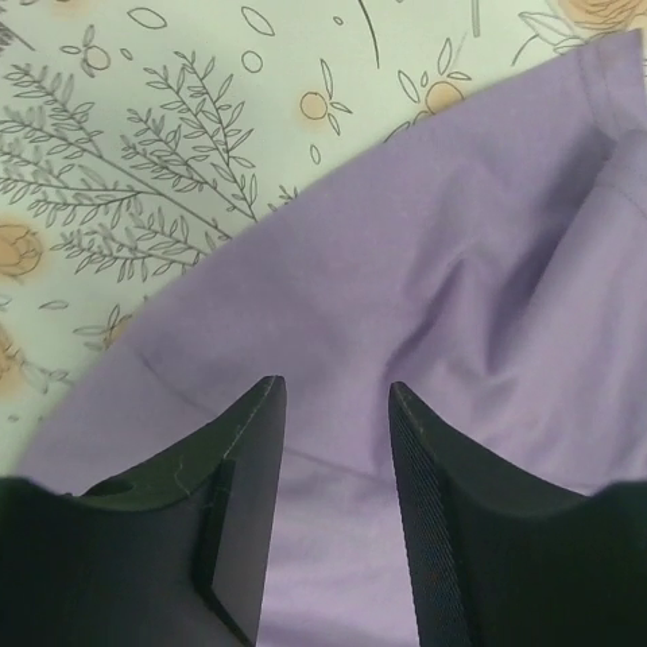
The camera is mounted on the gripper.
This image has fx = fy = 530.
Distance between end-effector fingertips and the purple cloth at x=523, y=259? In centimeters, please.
My estimate: 9.1 cm.
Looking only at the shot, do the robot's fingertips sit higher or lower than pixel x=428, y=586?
The robot's fingertips are higher in the shot.
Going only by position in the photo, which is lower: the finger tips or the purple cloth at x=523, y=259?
In the photo, the finger tips appear lower than the purple cloth at x=523, y=259.
